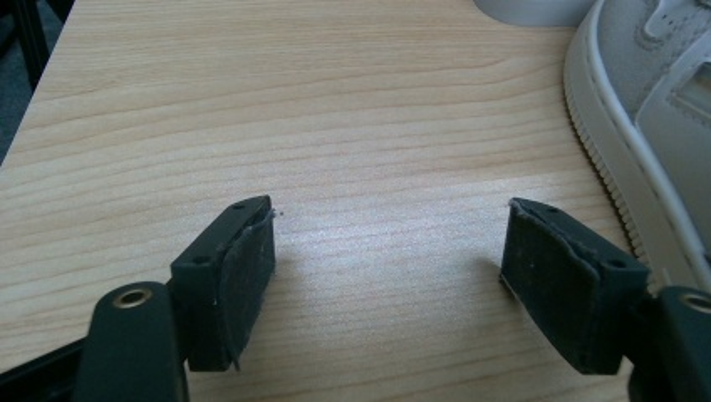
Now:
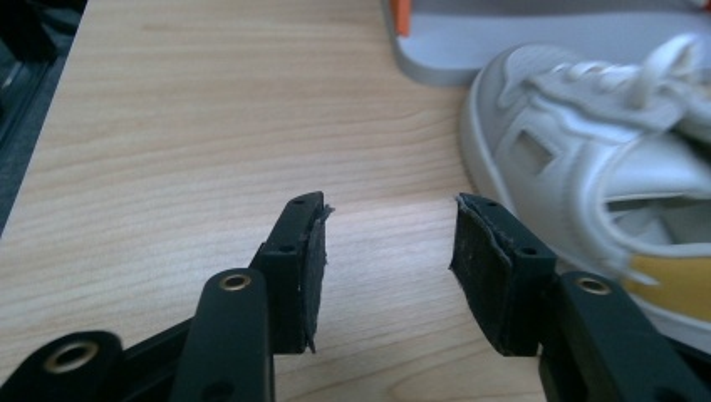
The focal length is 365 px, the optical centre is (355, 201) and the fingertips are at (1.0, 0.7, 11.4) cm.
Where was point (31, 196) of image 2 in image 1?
[21, 157]
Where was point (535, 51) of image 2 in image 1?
out of view
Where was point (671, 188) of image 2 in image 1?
out of view
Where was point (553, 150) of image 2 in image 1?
out of view
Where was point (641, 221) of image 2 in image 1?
out of view
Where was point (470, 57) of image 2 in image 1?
out of view
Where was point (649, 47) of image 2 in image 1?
out of view
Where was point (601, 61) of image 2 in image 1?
out of view
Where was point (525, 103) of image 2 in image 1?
[703, 24]
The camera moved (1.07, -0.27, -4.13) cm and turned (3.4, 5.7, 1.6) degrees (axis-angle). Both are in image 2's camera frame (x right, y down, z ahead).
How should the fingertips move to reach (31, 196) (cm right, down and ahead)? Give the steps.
In image 1: (21, 157)
Lens distortion: small
Without the rotation = (21, 157) rotated by (-3.4, -5.7, -1.6) degrees = (-52, 186)
Shift in x = -52 - 31 = -83 px
Pixels from centre = -52 - 355 = -407 px
Depth = (focal length * move right - pixels from centre * move ahead) / shift = (365 * 1.07 - (-407) * (-4.13)) / (-83) = (390.55 - 1680.91) / (-83) = -1290.36 / (-83) = 15.5 cm
Right of the camera = (x - centre x) * depth / focal length = (31 - 355) * 15.5 / 365 = -13.8 cm
Down from the camera = (y - centre y) * depth / focal length = (196 - 201) * 15.5 / 365 = -0.2 cm
Offset = (right, down, depth) - fingertips = (-13.8, -0.2, 15.5) - (1.0, 0.7, 11.4) = (-14.8, -0.9, 4.1) cm
Between the fingers? no
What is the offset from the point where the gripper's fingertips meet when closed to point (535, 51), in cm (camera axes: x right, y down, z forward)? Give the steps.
In image 1: out of view, so can't triangulate
Depth by eye ~ 17.7 cm
Right of the camera = (x - centre x) * depth / focal length = (535 - 355) * 17.7 / 365 = 8.7 cm
Down from the camera = (y - centre y) * depth / focal length = (51 - 201) * 17.7 / 365 = -7.3 cm
Offset = (right, down, depth) - fingertips = (8.7, -7.3, 17.7) - (1.0, 0.7, 11.4) = (7.7, -8.0, 6.3) cm
Between the fingers? no
